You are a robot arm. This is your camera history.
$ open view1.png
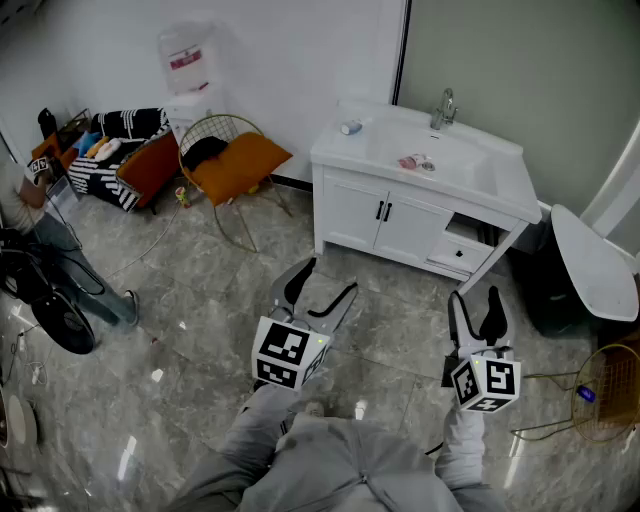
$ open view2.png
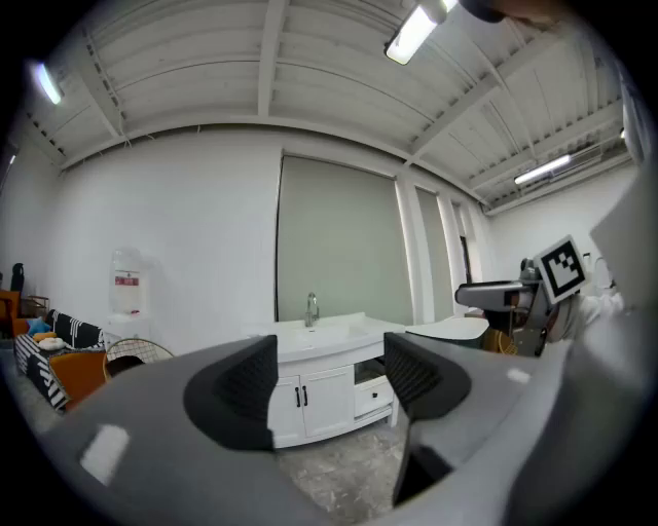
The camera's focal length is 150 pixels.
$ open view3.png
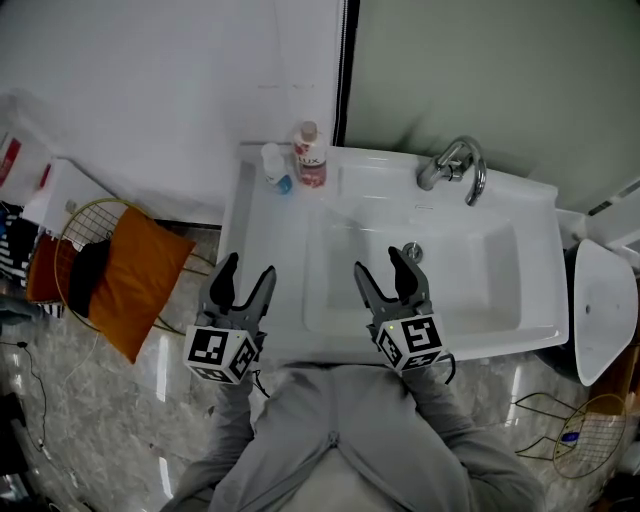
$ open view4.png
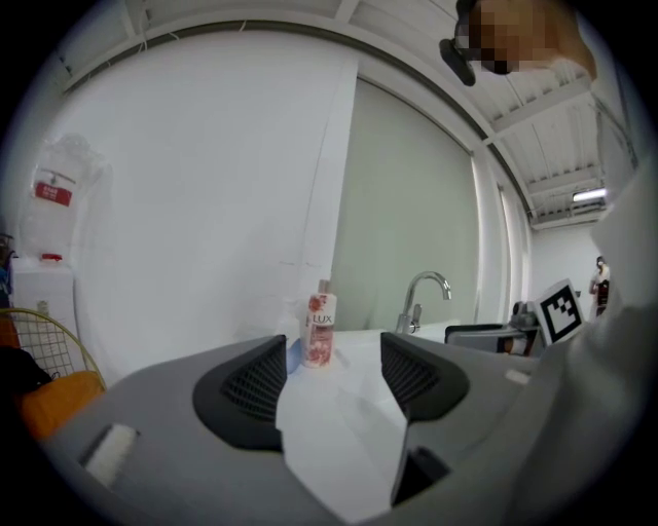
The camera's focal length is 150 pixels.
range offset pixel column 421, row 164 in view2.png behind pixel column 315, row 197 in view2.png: 290 mm
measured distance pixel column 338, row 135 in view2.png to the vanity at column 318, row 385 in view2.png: 2137 mm
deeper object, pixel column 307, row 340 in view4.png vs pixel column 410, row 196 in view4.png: pixel column 410, row 196 in view4.png
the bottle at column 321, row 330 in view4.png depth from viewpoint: 334 mm
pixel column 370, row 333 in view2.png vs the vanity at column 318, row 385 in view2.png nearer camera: the vanity at column 318, row 385 in view2.png
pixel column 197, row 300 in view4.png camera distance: 332 mm
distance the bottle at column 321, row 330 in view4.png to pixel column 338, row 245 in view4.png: 369 mm
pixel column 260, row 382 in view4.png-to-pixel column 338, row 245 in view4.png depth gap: 562 mm
